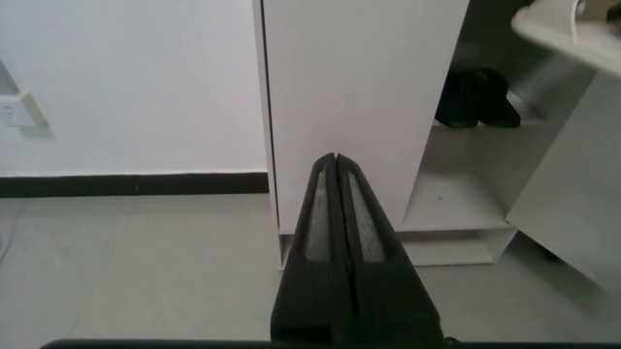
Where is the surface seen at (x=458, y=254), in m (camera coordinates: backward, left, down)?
(-0.690, -0.327, 0.165)

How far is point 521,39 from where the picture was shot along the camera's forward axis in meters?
0.584

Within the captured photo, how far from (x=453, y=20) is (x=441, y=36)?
0.062 ft

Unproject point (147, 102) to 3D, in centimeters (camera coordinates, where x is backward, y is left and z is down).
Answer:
(-67.4, 34.1, -16.3)

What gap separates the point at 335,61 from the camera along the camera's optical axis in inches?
14.60

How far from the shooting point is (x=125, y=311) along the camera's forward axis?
0.603m

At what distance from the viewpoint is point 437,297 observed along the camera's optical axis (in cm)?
63.7

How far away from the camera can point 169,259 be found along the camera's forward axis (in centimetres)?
69.2

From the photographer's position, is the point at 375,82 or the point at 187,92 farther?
the point at 187,92

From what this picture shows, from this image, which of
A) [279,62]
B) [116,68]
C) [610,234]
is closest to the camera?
[279,62]

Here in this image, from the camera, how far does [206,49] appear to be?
611 millimetres

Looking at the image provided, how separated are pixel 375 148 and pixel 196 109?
422 mm

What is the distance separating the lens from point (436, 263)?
2.226ft

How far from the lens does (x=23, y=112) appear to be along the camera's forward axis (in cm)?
65.5

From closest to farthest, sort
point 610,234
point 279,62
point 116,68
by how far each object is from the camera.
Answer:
point 279,62, point 610,234, point 116,68

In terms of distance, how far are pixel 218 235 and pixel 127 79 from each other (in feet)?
1.250

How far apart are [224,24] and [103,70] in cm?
26.5

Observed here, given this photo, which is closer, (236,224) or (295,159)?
(295,159)

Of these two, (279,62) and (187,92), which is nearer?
(279,62)

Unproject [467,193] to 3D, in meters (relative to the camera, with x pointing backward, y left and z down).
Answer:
(-0.671, -0.336, 0.031)

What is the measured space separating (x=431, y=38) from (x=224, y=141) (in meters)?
0.513

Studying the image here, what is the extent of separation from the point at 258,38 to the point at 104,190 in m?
0.683

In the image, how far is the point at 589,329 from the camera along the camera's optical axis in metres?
0.601
